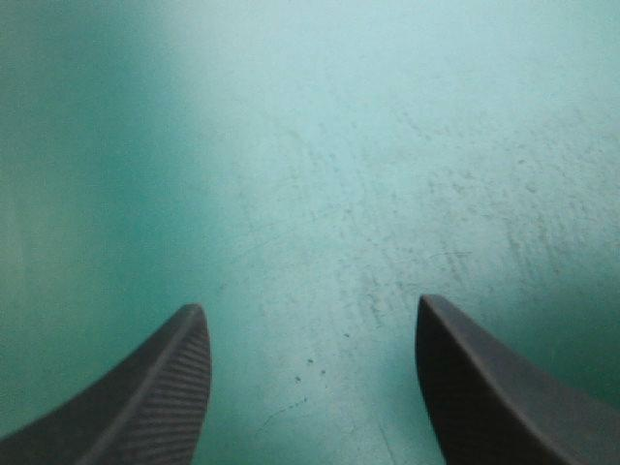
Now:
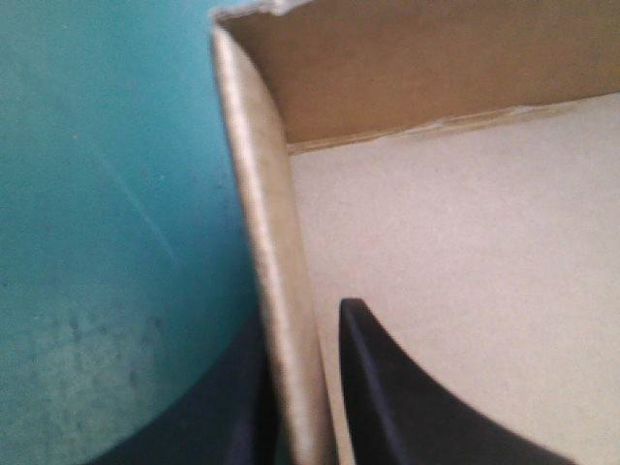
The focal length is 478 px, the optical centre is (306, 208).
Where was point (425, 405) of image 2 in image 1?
on the gripper
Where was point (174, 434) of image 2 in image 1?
on the gripper
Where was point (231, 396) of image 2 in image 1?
on the gripper
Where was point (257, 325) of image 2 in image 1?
on the gripper
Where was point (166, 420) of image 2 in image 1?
on the gripper
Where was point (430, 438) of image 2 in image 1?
on the gripper
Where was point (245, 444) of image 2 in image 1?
on the gripper
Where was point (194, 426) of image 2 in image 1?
on the gripper
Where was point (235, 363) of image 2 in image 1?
on the gripper
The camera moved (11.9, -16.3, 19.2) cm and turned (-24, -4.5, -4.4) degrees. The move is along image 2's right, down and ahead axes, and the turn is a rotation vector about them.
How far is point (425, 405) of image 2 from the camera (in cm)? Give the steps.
Same point in image 1: it moves with the camera, so can't triangulate
Estimated depth ≈ 7.2 cm
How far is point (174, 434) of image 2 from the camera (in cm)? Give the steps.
Same point in image 1: it moves with the camera, so can't triangulate
Estimated depth ≈ 6.6 cm
